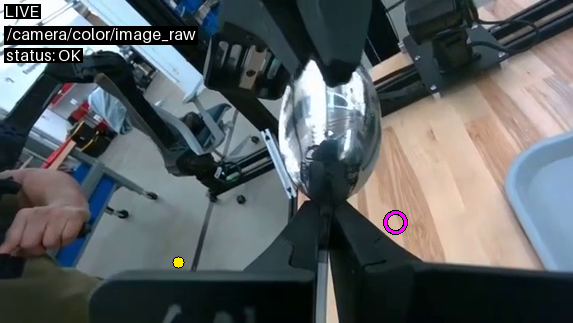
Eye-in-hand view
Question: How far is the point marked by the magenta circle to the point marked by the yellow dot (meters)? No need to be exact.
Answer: 2.2

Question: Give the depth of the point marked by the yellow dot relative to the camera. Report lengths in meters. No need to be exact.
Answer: 2.3

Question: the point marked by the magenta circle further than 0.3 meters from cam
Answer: Yes

